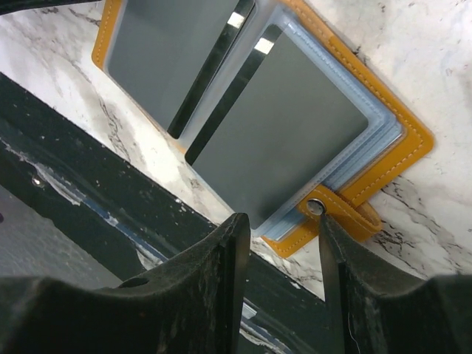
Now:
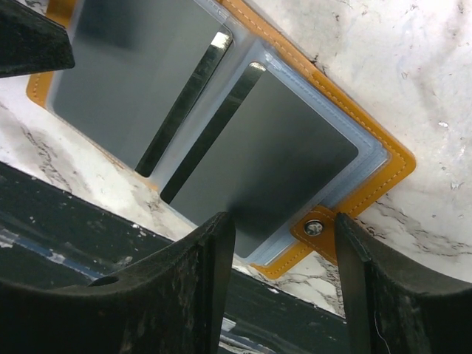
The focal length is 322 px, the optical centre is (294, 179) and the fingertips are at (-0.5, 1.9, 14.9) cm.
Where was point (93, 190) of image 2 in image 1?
[147, 162]
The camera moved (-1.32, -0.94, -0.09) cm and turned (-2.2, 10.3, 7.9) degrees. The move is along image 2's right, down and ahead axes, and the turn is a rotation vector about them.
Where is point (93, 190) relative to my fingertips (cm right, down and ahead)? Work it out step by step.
In image 1: (147, 162)
Lens distortion: small
With the camera's turn undone = (147, 162) rotated by (2.2, -10.3, -7.9) degrees = (68, 174)
Shift in x = 68 − 93 = -25 px
Pixels from centre = 68 − 294 = -226 px
Depth = (focal length × move right − pixels from centre × move ahead) / shift = (322 × (-1.32) − (-226) × (-0.09)) / (-25) = (-425.04 − 20.34) / (-25) = -445.38 / (-25) = 17.8 cm
Right of the camera ≈ -11.3 cm
Down from the camera ≈ 0.6 cm
Offset = (right, down, depth) − fingertips = (-11.3, 0.6, 17.8) − (-0.5, 1.9, 14.9) = (-10.8, -1.3, 2.9) cm
Is that point where the fingertips would close? no
